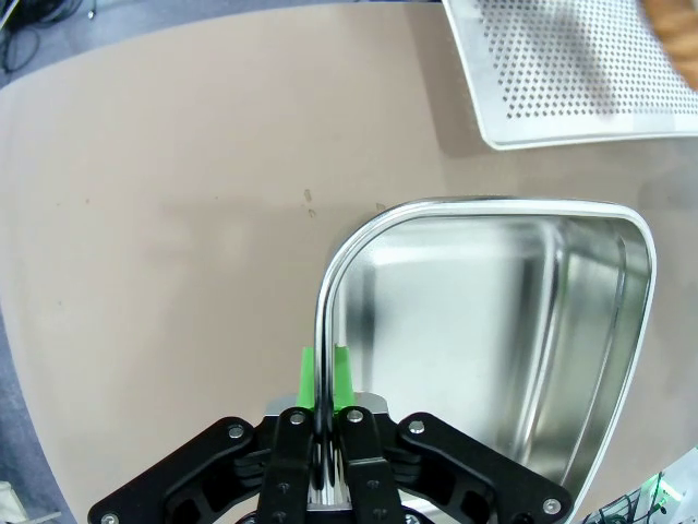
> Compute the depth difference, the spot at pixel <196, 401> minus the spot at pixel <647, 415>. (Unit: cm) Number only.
-6.2
